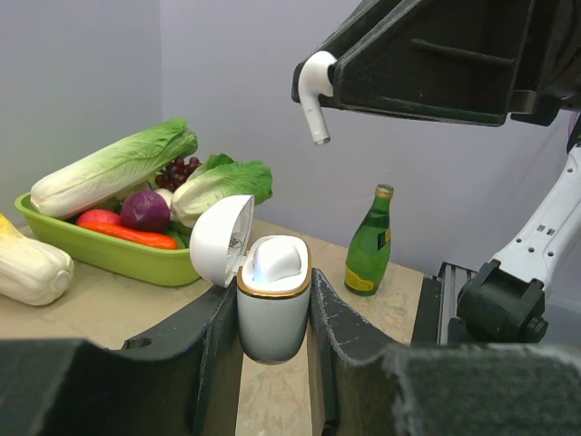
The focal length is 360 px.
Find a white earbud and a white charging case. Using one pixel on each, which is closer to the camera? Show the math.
White earbud: at (313, 79), depth: about 12.1 cm
White charging case: at (273, 309), depth: about 10.0 cm
Compare the depths: 10.0 < 12.1
Closer: white charging case
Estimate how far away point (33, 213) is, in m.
0.537
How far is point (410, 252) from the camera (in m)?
0.748
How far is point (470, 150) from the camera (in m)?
0.642
